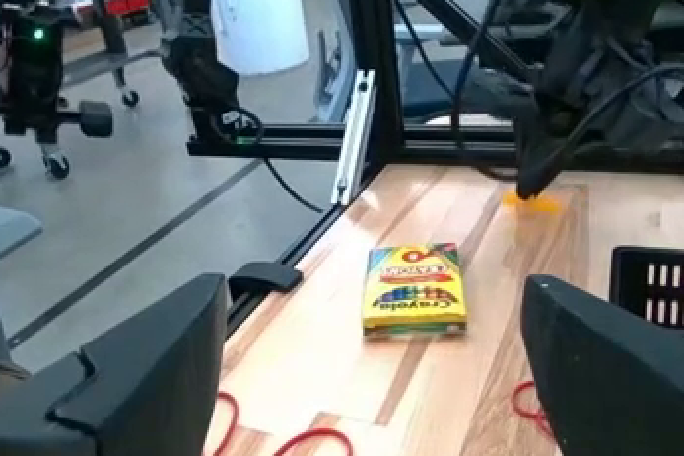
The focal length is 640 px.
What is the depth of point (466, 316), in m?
0.446
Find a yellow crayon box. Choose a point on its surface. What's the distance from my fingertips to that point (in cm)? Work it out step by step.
Where the fingertips would meet: pixel (375, 297), depth ≈ 10.9 cm
Yellow crayon box: pixel (412, 303), depth ≈ 45.5 cm
Forward = object depth - fingertip depth = 45.5 - 10.9 = 34.6 cm
Right of the fingertips ≈ 6.0 cm
Down from the fingertips ≈ 6.3 cm
Straight-line distance = √(forward² + right² + down²) = √(34.6² + 6.0² + 6.3²) = 35.7 cm
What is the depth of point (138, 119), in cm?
427.3
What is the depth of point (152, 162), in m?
3.456
